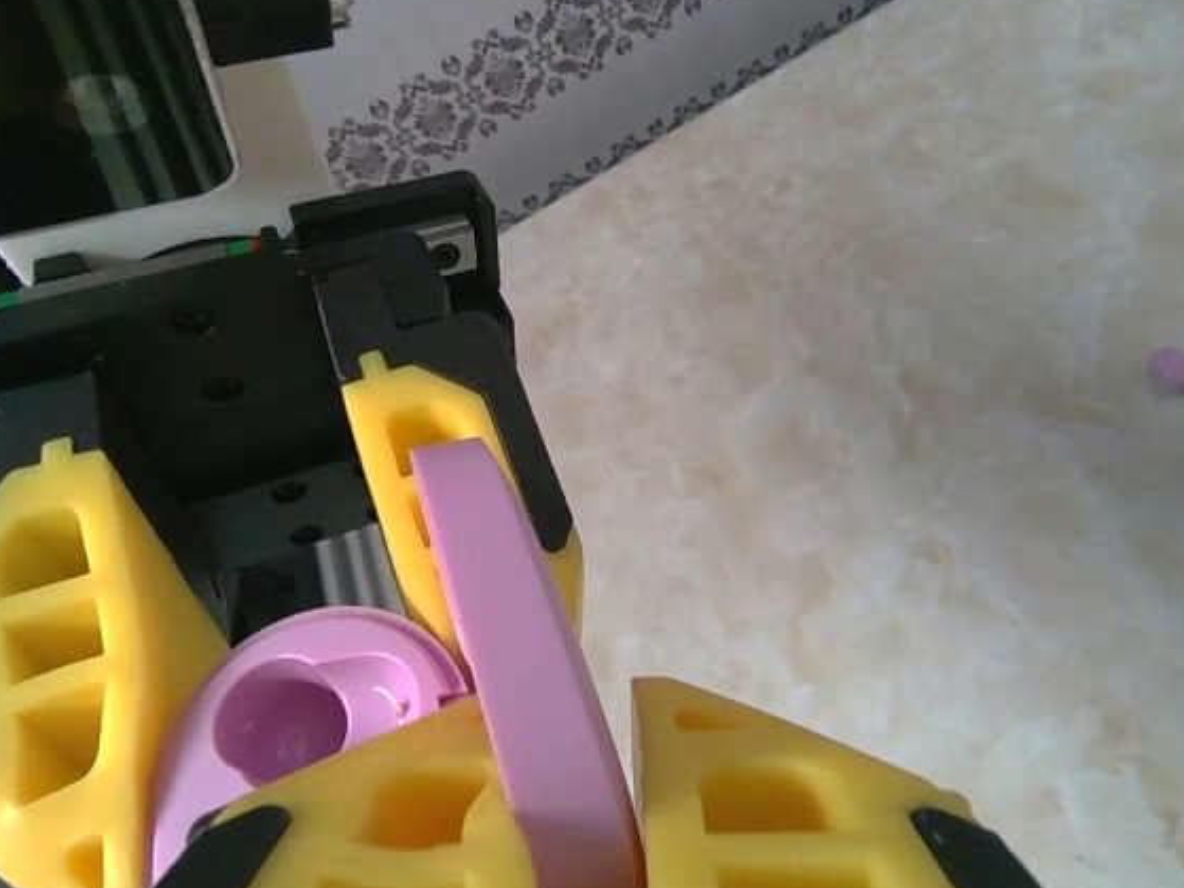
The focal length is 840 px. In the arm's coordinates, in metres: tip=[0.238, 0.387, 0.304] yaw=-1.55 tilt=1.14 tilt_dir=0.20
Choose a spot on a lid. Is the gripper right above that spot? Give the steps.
Lid: pixel (526, 691)
Spot straight below the gripper: (605, 718)
Error right in the picture ~ 0.005 m (measured parallel to the ground, though from here the point appears left of the landing spot)
Error up in the picture ~ -0.007 m (measured parallel to the ground, though from here the point appears above the landing spot)
Picture right, in the arm's axes = (cos(yaw), sin(yaw)) = (cos(-1.55), sin(-1.55)) = (0.021, -1.000)
Picture up, in the arm's axes = (-sin(yaw), cos(yaw)) = (1.000, 0.021)
Move = error right * picture right + error up * picture up = 0.005 * (0.021, -1.000) + (-0.007) * (1.000, 0.021) = (-0.007, -0.005) m
New position = tip + move = (0.238, 0.387) + (-0.007, -0.005) = (0.231, 0.382) m
Distance to move = sqrt((-0.007)**2 + (-0.005)**2) = 0.009 m
Lined up (within 0.02 m)? 0.009 < 0.02, so yes
